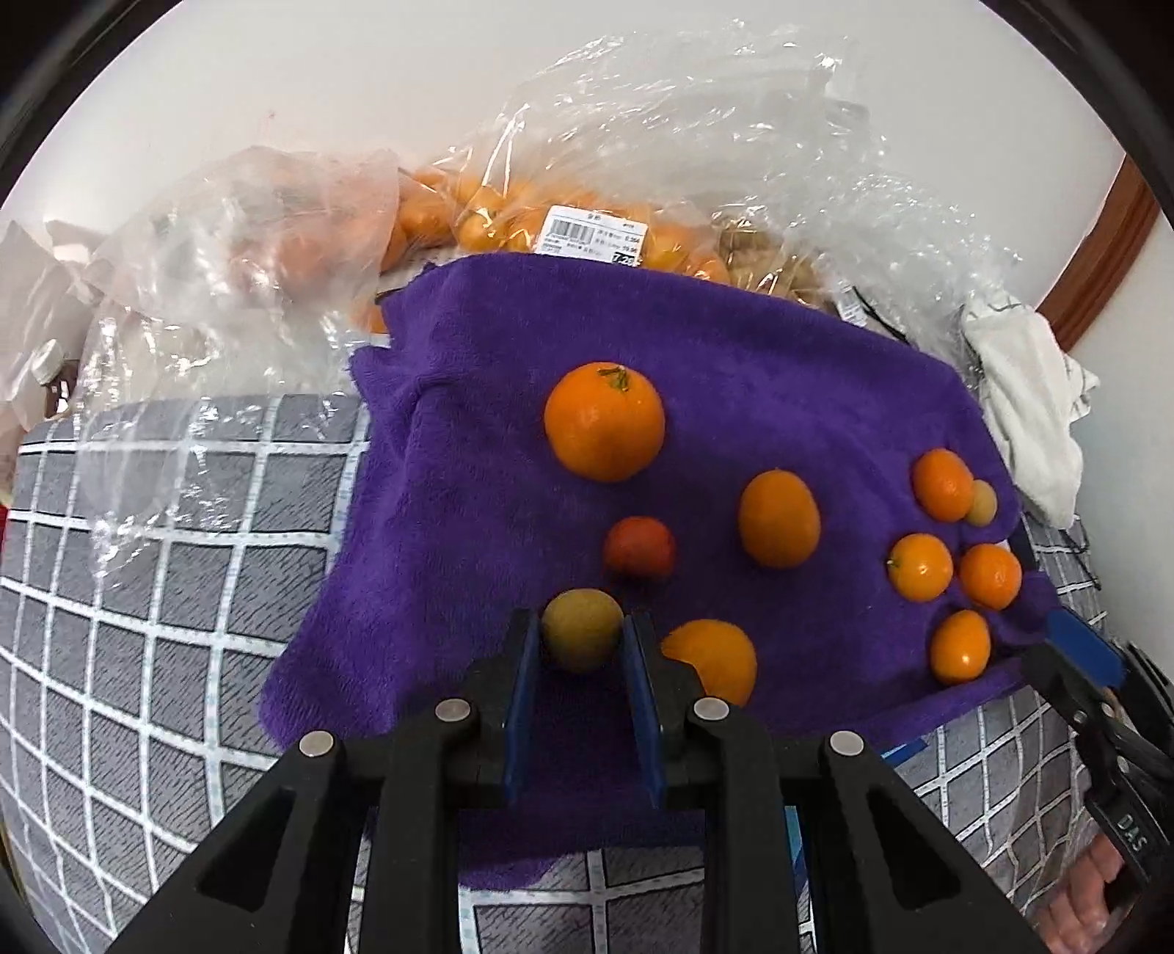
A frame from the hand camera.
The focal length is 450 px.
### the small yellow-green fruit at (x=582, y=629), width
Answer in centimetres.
2.3 centimetres.

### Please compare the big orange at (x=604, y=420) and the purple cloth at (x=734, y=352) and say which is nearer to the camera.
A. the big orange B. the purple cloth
A

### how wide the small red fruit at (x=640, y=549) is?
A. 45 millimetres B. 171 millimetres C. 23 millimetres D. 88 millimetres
C

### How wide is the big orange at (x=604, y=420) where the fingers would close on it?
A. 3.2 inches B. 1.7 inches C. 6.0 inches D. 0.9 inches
B

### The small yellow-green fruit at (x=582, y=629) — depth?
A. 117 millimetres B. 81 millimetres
A

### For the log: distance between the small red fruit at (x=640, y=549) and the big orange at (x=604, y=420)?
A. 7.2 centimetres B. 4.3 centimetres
B

